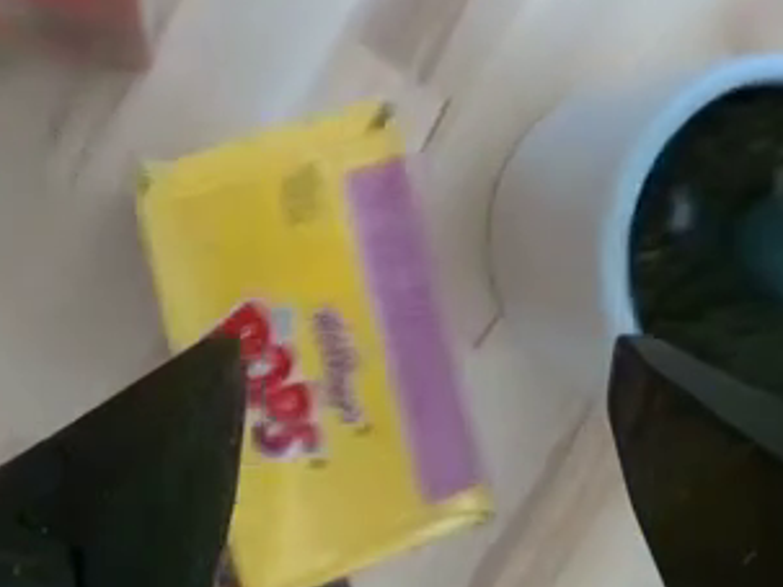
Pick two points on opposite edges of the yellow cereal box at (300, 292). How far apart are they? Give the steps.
Physical size ≈ 8.2 cm
Edge pixels: (256, 135), (375, 560)
Apparent size = √((375 − 256)² + (560 − 135)²) = 441 px
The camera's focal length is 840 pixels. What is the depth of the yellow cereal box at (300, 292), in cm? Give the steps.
Distance from the camera = focal length × physical size ÷ apparent size = 840 × 8.2 ÷ 441 = 15.6 cm
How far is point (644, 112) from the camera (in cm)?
19.6
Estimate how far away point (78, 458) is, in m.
0.070
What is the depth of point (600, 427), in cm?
26.9
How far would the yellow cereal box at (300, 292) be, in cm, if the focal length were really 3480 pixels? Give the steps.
Distance from the camera = focal length × physical size ÷ apparent size = 3480 × 8.2 ÷ 441 = 64.7 cm
